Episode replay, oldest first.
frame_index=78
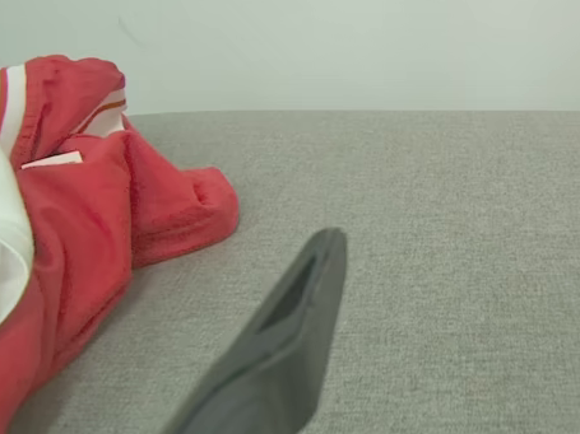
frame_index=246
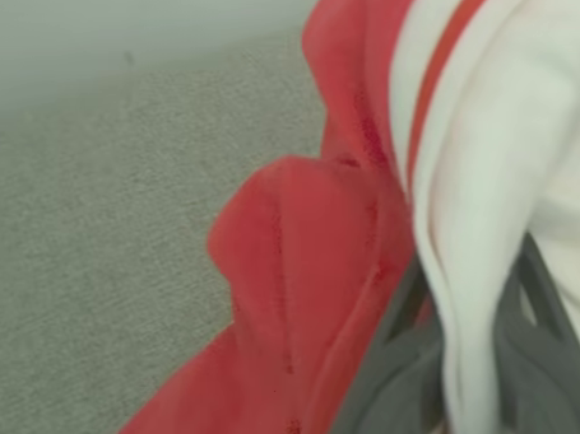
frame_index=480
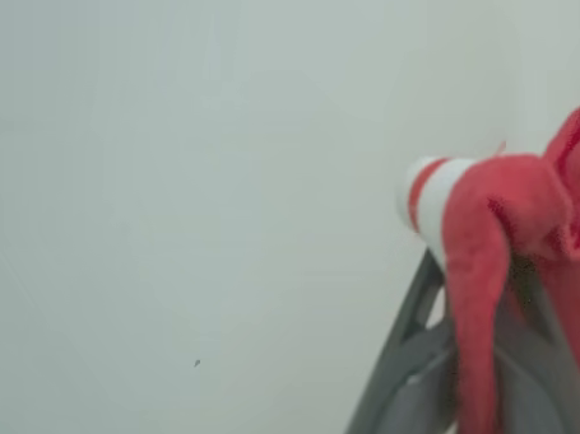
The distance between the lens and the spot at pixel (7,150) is 46.4 cm.
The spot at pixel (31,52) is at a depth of 45.9 cm.
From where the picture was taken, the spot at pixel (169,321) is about 56.3 cm away.
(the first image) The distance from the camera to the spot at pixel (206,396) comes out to 8.0 cm.
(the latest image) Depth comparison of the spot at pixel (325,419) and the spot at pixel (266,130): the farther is the spot at pixel (325,419).
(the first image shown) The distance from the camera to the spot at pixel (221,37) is 66.6 cm.
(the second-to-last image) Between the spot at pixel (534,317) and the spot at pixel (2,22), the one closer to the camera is the spot at pixel (534,317).
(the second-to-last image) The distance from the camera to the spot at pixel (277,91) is 35.2 cm.
